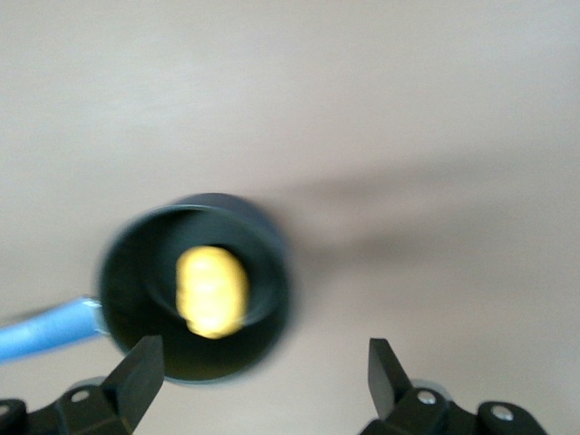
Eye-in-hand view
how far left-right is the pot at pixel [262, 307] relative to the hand Left 1.9 cm.
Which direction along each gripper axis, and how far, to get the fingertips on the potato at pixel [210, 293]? Left 6.4 cm, down 2.9 cm and forward 16.4 cm.
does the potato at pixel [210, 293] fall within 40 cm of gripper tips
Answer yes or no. Yes.
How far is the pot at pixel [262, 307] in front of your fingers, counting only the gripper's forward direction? About 20.0 cm.
